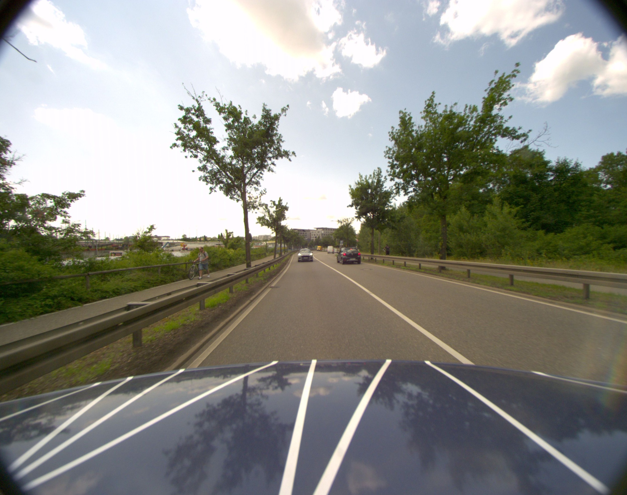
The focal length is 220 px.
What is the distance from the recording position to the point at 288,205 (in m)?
23.4

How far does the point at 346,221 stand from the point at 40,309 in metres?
33.8

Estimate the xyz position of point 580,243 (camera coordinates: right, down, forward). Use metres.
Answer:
(21.14, -0.51, 17.50)

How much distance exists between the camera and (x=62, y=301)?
560 centimetres

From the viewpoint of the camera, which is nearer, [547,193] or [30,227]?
[30,227]

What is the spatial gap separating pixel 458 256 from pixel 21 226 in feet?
95.3

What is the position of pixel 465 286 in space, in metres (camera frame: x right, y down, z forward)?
(5.71, 1.39, 8.33)

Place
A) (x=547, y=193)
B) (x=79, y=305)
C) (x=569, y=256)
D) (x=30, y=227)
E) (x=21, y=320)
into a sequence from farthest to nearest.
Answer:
(x=547, y=193), (x=569, y=256), (x=30, y=227), (x=79, y=305), (x=21, y=320)

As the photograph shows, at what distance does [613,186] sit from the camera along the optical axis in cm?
2844

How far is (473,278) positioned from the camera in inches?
404

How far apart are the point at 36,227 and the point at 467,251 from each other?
90.2ft

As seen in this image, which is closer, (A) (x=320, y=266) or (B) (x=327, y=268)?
(B) (x=327, y=268)

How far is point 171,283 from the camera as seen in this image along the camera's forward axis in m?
9.89

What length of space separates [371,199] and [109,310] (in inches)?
843

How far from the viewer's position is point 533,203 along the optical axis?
70.3 ft

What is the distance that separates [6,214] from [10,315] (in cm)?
346

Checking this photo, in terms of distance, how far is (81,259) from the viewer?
7828mm

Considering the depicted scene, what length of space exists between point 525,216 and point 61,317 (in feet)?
106

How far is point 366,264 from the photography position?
20027 mm

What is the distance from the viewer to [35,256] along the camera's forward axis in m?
6.80

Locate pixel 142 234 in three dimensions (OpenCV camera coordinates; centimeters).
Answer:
(-1374, -122, 1756)

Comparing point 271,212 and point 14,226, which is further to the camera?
point 271,212

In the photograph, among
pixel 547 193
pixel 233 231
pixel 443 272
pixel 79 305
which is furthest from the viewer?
pixel 233 231
